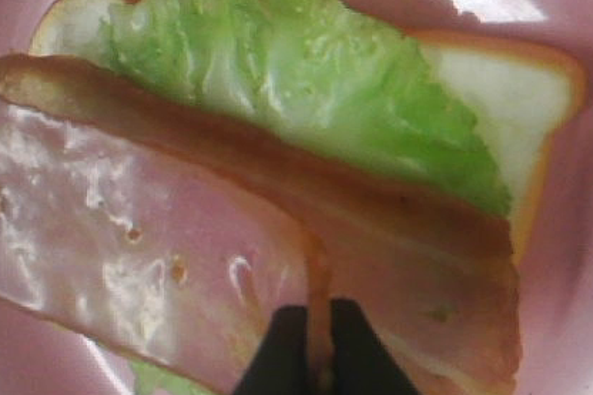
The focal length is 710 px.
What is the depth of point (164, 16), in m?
0.157
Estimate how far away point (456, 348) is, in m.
0.144
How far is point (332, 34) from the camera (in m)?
0.142
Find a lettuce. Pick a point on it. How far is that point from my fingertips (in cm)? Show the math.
Where the fingertips would meet: pixel (304, 356), depth ≈ 12.0 cm
Lettuce: pixel (264, 50), depth ≈ 14.7 cm
Forward = object depth - fingertip depth = 14.7 - 12.0 = 2.7 cm
Right of the fingertips ≈ -0.8 cm
Down from the fingertips ≈ -5.6 cm
Distance = sqrt(forward^2 + right^2 + down^2) = sqrt(2.7^2 + (-0.8)^2 + (-5.6)^2) = 6.3 cm
